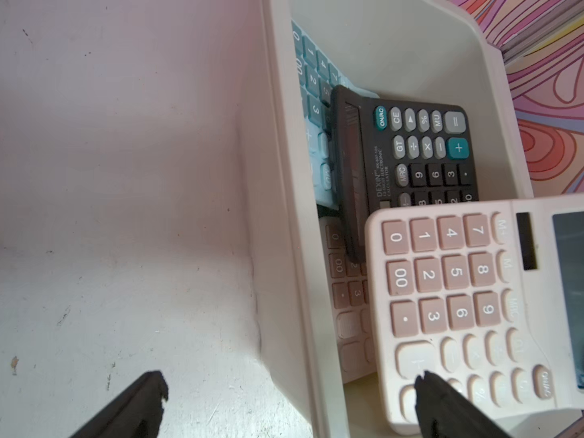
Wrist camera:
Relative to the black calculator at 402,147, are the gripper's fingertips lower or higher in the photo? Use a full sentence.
The gripper's fingertips are lower in the photo.
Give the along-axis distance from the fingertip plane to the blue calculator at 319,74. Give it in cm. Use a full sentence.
Along the gripper's pointing direction, the blue calculator at 319,74 lies ahead of the fingertips by 16.9 cm.
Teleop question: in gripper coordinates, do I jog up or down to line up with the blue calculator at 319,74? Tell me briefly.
Shift up.
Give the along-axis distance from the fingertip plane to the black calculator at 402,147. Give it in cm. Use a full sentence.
Along the gripper's pointing direction, the black calculator at 402,147 lies ahead of the fingertips by 16.1 cm.
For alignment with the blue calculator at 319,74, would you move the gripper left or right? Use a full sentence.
To center on the blue calculator at 319,74, the arm must translate right.
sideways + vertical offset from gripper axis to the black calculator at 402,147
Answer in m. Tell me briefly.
It's 0.093 m right and 0.050 m up.
